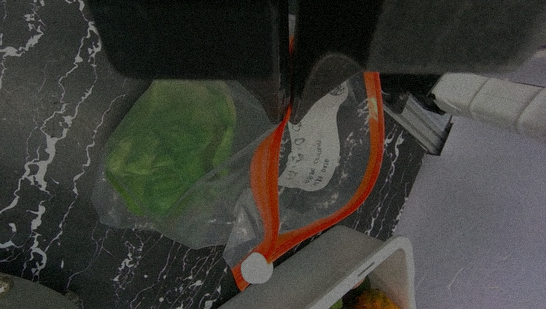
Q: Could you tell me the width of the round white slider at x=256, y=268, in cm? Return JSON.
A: {"result_cm": 1.6}
